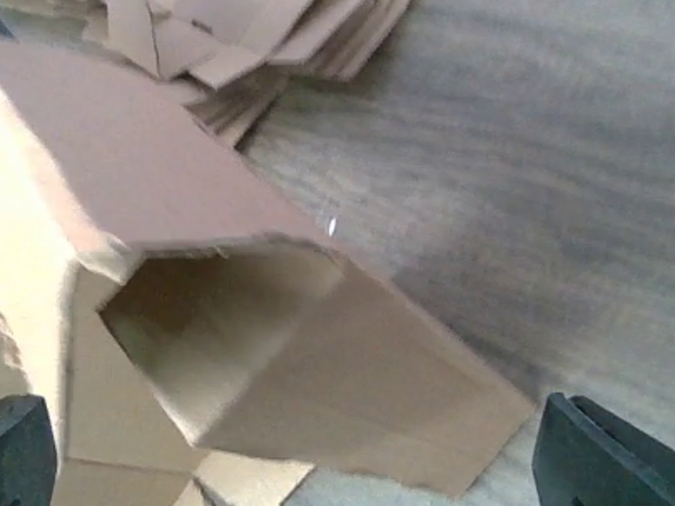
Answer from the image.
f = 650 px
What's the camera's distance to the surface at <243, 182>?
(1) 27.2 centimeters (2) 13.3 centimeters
2
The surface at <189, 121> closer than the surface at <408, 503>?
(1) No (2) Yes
2
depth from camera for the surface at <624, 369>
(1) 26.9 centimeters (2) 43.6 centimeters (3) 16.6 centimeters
1
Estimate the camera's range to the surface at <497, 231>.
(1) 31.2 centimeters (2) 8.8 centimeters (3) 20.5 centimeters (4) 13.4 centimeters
1
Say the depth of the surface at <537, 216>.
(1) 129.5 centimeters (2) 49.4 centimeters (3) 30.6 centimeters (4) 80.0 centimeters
3
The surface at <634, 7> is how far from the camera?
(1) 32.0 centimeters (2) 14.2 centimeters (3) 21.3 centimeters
1
